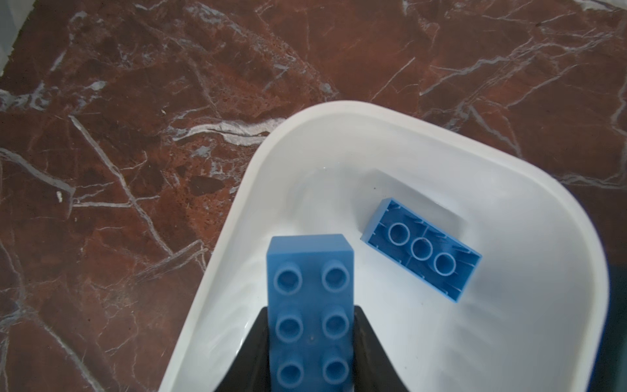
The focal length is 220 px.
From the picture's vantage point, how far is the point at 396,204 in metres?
0.139

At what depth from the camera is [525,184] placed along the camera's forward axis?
0.100 metres

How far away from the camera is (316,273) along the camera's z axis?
77mm

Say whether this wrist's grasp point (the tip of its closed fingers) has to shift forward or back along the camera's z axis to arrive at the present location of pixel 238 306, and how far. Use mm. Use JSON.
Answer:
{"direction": "forward", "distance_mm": 53}

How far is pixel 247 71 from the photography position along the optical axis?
0.178 m

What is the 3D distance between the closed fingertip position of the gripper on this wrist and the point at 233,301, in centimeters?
6.6

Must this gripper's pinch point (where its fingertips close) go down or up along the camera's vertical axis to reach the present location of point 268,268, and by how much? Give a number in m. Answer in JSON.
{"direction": "up", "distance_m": 0.027}

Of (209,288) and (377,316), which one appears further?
(377,316)

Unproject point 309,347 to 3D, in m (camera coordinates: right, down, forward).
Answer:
(-0.001, 0.051, 0.078)

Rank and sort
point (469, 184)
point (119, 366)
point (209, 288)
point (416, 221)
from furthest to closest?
point (119, 366)
point (416, 221)
point (469, 184)
point (209, 288)

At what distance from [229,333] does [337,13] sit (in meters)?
0.238

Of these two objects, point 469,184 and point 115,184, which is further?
point 115,184

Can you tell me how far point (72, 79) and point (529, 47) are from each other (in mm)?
370

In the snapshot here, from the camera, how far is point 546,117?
16.2 cm

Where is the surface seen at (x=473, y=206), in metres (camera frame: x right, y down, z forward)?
(0.101, 0.007, 0.139)

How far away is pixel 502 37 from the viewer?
16.9cm

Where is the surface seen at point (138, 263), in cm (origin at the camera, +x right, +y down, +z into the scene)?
(-13.5, 5.0, 17.0)

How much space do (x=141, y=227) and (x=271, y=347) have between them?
155 millimetres

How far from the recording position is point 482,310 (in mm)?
137

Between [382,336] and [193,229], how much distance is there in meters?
0.157

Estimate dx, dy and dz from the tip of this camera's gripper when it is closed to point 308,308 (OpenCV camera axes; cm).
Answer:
(-0.1, -1.4, -1.7)

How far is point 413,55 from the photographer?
0.562ft

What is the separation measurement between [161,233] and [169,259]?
0.020 meters

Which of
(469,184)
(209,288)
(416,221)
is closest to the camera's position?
(209,288)

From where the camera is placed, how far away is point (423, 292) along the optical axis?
15.3cm

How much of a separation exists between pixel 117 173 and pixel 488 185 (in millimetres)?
256

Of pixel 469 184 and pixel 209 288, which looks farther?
pixel 469 184
